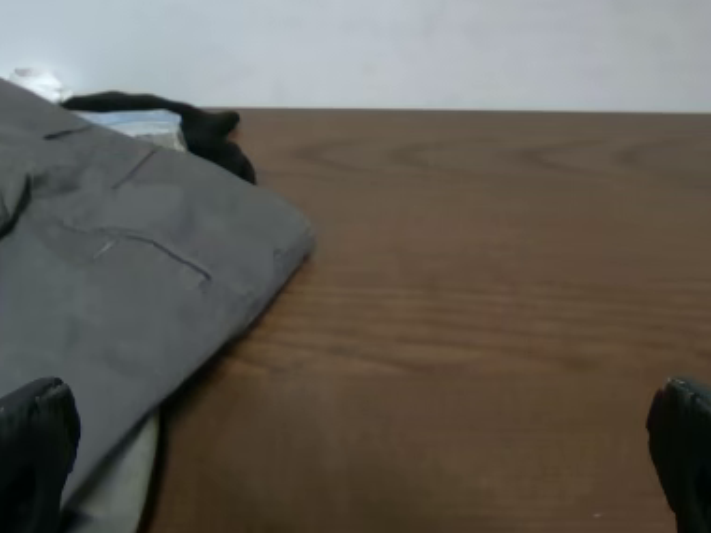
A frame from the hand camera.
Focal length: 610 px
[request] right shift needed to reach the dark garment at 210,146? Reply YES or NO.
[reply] NO.
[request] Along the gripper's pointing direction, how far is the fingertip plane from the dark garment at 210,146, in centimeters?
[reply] 37.8 cm.
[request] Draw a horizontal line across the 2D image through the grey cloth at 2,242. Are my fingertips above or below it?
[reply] Below.
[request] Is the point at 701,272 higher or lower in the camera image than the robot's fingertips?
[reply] Higher.
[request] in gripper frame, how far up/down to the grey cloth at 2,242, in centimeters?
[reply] 10.5 cm down.
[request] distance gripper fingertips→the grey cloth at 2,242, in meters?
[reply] 0.330 m.
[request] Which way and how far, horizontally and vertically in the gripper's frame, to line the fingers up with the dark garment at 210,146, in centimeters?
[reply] 12.5 cm to the left; 10.4 cm down.
